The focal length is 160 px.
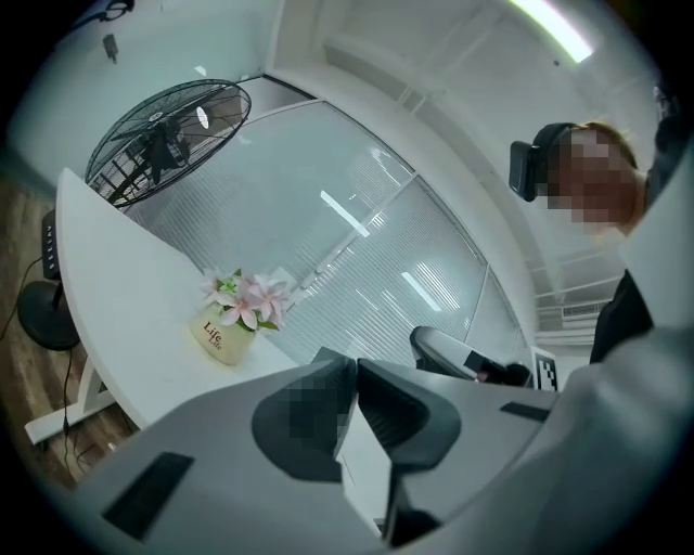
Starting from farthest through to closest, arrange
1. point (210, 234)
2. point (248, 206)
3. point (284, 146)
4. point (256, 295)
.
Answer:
point (284, 146), point (248, 206), point (210, 234), point (256, 295)

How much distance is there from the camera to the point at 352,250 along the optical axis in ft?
2.767

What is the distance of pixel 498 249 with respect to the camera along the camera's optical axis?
1.435 m

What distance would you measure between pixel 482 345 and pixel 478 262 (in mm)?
717

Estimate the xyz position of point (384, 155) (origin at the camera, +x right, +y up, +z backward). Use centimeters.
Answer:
(28.6, 96.4, -108.3)

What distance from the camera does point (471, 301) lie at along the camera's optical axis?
109.1cm

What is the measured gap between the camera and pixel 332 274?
2.571 ft

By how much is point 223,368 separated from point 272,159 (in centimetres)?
104.3

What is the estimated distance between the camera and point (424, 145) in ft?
4.318

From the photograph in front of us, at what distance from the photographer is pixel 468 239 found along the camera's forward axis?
123.8 cm

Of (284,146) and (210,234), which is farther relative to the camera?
(284,146)

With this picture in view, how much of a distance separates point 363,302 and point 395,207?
67.0cm

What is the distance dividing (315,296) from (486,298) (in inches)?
56.90

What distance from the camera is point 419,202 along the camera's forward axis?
3.642 ft

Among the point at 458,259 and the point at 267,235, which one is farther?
the point at 458,259

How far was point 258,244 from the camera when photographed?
0.694 metres

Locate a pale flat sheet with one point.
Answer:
(361, 470)

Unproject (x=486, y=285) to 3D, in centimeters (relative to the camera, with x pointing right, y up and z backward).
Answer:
(125.2, -6.6, -121.2)
